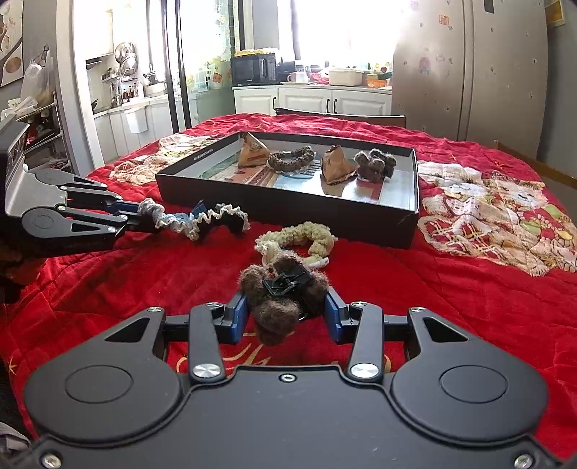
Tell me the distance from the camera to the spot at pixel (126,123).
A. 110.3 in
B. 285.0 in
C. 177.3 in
A.
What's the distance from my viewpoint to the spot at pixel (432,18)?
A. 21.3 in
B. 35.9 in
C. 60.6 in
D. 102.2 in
B.
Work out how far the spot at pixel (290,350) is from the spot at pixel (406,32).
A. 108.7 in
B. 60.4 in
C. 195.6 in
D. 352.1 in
B.
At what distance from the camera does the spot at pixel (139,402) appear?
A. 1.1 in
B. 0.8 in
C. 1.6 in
C.
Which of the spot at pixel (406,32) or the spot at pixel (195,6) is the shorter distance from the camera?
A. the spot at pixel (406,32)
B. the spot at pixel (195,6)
A.
